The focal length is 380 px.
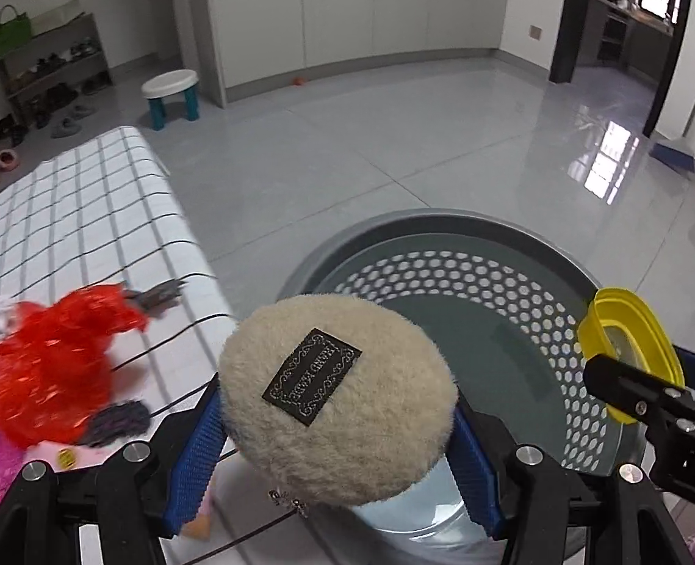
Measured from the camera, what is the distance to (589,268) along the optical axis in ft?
2.96

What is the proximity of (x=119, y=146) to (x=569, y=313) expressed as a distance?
566 millimetres

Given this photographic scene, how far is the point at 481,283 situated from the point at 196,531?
11.66 inches

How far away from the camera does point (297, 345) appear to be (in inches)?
3.98

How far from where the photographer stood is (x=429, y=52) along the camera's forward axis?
194.9cm

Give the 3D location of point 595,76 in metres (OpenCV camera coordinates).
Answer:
(2.282, -1.875, 2.475)

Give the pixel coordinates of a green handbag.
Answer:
(9,28)

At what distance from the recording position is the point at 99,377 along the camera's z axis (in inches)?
7.71

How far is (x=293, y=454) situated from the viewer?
0.09 m

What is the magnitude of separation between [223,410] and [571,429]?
286 mm

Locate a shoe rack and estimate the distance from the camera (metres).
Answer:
(52, 64), 1.626 metres

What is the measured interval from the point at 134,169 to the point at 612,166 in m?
1.77

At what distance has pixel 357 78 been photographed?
5.685ft

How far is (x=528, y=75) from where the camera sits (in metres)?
2.07

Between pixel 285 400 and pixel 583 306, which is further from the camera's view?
pixel 583 306

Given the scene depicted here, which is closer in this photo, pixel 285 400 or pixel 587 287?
pixel 285 400

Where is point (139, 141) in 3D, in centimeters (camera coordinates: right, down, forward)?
(-29.1, -19.9, 44.1)

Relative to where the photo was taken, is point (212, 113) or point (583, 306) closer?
point (583, 306)

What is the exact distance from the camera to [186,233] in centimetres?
31.4
